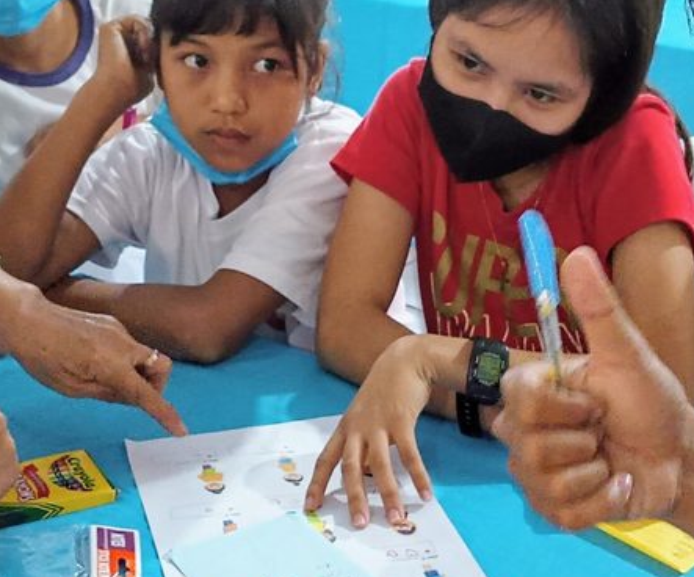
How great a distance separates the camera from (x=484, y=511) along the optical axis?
1.25 m

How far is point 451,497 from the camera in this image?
128 cm

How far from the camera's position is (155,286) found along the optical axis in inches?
65.0

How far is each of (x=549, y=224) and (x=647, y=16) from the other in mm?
269

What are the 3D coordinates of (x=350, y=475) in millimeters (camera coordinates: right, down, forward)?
(2, 184, 1247)

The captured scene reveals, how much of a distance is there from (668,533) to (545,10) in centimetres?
61

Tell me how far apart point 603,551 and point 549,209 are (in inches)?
20.3

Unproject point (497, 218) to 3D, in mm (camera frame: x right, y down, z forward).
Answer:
(189, -89, 1639)

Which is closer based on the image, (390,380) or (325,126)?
(390,380)

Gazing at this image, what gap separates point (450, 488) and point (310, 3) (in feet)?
2.41

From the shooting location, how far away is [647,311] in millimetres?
1505

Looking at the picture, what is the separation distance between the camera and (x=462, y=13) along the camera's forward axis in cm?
153

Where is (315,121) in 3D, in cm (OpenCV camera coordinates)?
(-5, -24, 182)

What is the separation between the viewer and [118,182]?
73.3 inches

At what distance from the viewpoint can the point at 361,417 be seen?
131cm

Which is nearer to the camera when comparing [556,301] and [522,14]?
[556,301]

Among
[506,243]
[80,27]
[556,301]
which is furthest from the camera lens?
[80,27]

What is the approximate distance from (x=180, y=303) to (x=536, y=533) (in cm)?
58

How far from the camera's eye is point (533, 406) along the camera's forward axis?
1.01m

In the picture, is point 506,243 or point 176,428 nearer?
point 176,428

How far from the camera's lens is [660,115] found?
1.59m

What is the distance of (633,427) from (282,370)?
61cm

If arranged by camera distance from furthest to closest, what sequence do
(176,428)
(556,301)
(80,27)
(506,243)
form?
(80,27)
(506,243)
(176,428)
(556,301)
